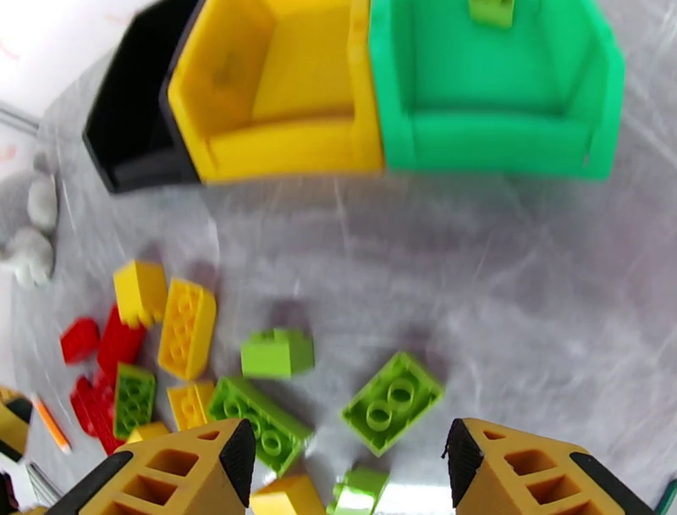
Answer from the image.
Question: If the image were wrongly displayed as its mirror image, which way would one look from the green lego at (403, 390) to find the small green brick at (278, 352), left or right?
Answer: right

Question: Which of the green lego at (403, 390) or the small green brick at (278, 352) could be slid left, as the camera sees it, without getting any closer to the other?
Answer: the small green brick

